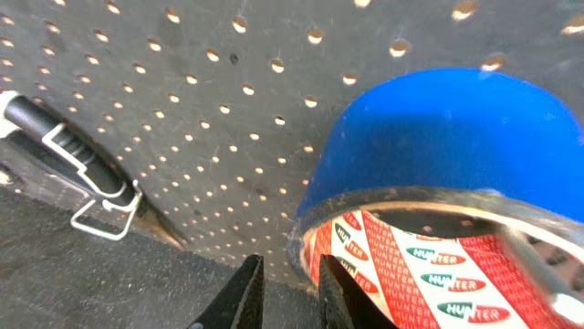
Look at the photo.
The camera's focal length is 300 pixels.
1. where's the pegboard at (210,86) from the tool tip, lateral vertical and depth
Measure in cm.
left 3.6, up 4.4, forward 5.7
